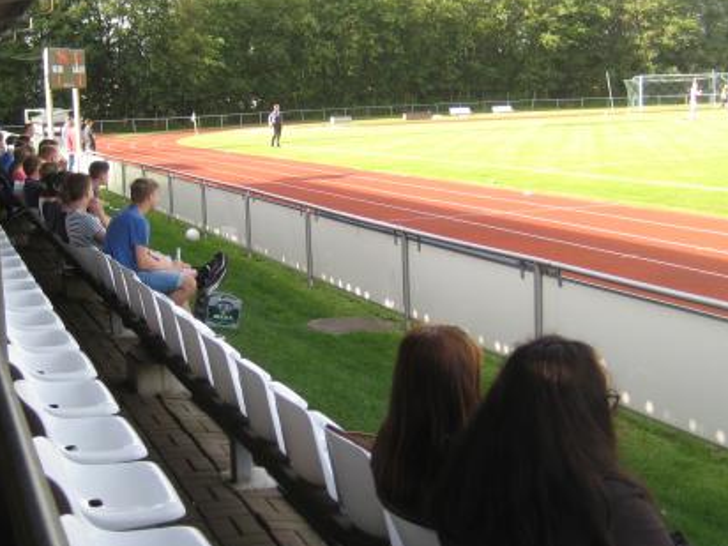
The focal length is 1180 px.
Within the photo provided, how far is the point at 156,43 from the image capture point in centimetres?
7204

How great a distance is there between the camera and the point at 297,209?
1421 cm

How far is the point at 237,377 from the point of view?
17.7 ft

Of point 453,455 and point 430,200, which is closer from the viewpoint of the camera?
point 453,455

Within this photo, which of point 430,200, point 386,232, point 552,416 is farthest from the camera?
point 430,200

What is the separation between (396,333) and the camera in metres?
11.1

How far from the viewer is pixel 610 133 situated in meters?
47.5

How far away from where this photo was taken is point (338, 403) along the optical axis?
8.19 meters

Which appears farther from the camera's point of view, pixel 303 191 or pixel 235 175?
pixel 235 175

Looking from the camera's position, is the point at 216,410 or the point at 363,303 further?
the point at 363,303

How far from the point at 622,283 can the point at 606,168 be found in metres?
23.9

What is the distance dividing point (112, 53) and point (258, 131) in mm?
12977

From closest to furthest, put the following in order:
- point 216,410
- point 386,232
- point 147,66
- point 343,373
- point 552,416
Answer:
1. point 552,416
2. point 216,410
3. point 343,373
4. point 386,232
5. point 147,66

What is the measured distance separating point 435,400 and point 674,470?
413cm

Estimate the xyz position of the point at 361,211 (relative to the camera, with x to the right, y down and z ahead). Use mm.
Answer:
(-56, -1266, 24140)

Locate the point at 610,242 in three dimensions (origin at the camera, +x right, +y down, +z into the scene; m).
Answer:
(3.78, -0.46, 18.23)

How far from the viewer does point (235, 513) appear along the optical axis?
213 inches

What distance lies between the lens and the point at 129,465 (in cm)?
430

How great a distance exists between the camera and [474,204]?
23.9 metres

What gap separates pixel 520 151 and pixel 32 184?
25931 mm

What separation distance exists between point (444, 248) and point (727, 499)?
4165 mm

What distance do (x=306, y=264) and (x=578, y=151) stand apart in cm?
2521

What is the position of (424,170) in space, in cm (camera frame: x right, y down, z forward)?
(167, -282, 3251)
